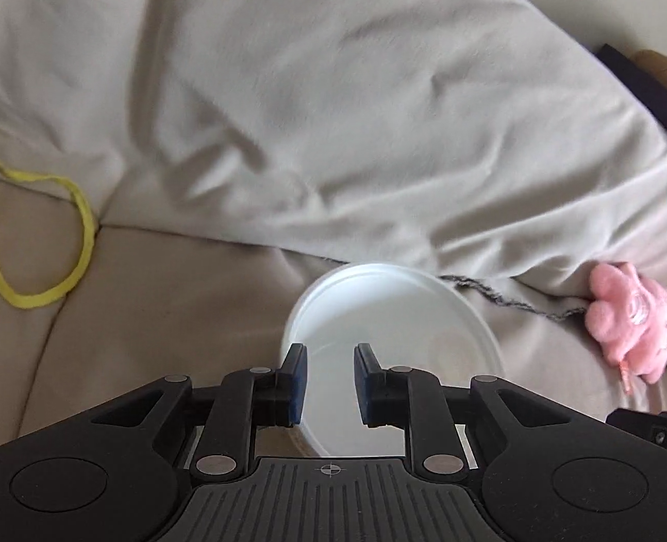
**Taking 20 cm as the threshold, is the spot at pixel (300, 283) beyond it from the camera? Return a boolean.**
true

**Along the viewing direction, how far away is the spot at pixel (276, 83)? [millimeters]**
Its depth is about 281 mm.

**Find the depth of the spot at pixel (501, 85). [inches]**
About 11.1 in.

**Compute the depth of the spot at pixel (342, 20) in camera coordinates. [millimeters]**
Somewhere near 247 mm.

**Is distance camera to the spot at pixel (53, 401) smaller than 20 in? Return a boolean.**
true

